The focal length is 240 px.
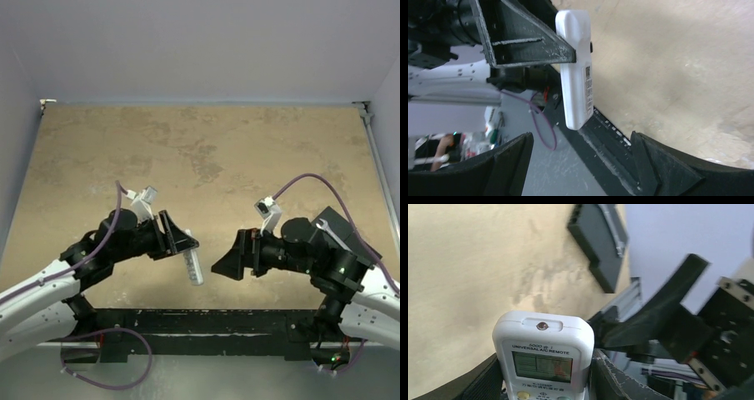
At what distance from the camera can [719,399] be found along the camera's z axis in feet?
0.570

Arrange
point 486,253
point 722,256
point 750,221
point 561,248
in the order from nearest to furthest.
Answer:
point 486,253 < point 561,248 < point 750,221 < point 722,256

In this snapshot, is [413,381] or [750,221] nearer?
[413,381]

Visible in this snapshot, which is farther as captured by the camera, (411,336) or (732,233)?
(732,233)

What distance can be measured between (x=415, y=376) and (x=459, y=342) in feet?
0.174

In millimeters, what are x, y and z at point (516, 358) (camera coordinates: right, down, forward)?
(-32, 28, 118)

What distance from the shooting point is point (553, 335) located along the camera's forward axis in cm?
10.8

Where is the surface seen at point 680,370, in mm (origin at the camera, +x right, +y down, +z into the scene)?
(304, 210, 764)

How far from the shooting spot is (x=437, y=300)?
9.19 inches

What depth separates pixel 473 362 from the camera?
26.9cm

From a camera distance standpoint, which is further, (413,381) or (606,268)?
(606,268)

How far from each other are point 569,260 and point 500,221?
0.163 meters

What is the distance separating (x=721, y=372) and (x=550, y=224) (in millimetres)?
304

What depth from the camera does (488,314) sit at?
0.945 ft

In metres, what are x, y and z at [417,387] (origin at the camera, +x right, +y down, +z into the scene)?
(-0.156, 0.082, 0.216)

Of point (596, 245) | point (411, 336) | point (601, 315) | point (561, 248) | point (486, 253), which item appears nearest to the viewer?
point (411, 336)

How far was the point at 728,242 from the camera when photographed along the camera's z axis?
61.9cm

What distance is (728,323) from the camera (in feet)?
0.765

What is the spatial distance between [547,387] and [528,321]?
44 mm

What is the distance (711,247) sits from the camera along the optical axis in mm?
640

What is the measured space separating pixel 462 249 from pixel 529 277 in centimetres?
11.0

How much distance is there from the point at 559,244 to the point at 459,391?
35.9cm

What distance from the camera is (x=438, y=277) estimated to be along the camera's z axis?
0.233 metres
